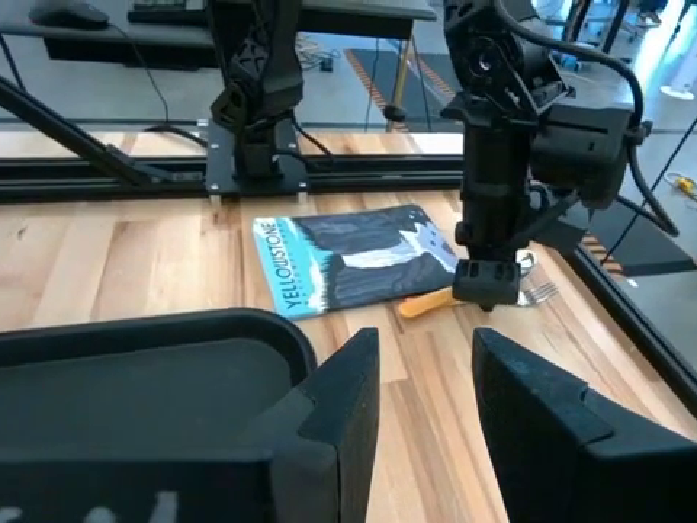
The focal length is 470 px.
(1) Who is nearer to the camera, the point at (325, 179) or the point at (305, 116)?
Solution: The point at (325, 179)
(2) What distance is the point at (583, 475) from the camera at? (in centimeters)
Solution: 5.9 cm
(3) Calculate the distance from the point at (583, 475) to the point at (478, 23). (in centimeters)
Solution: 34.3 cm
